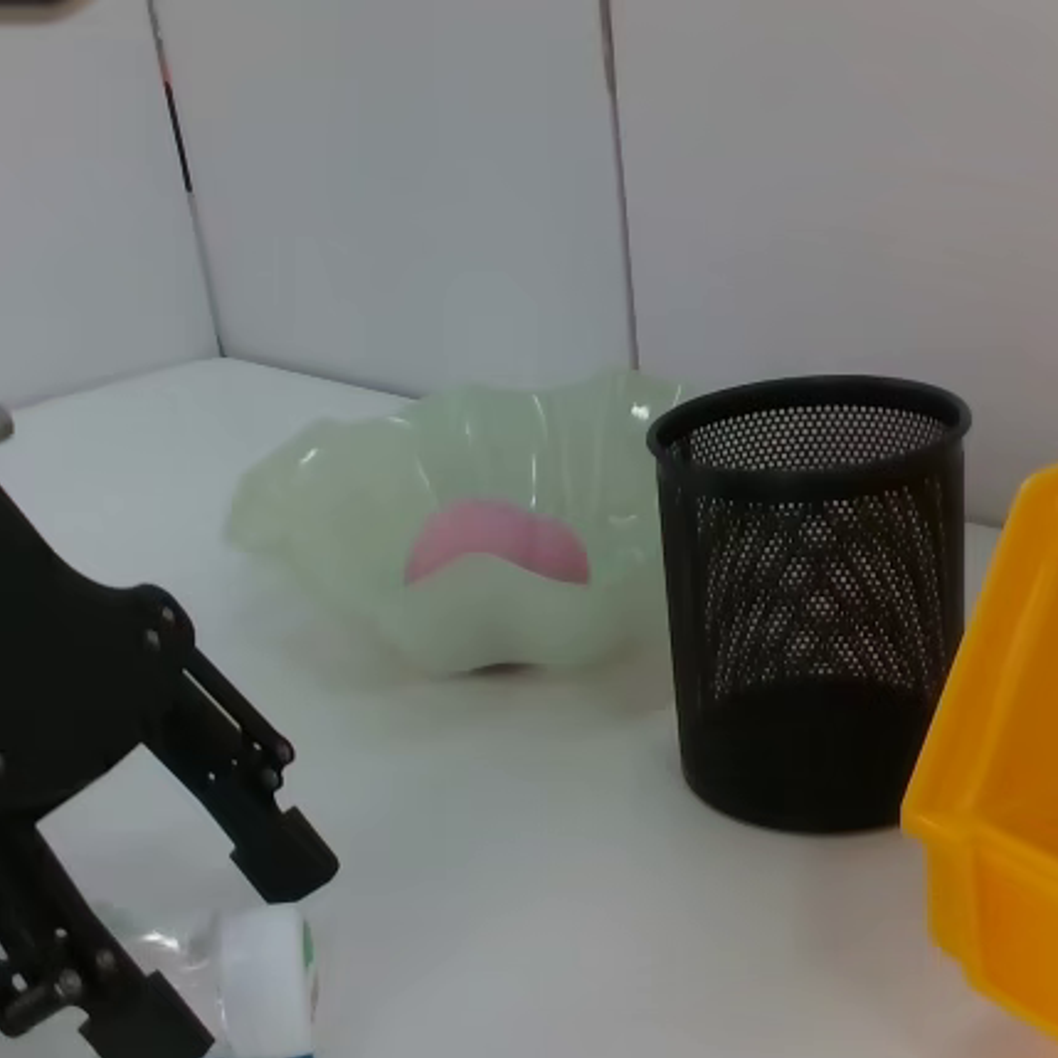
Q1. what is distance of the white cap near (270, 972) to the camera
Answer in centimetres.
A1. 31.4

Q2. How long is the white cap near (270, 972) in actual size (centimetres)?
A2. 3.1

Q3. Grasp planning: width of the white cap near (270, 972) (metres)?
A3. 0.019

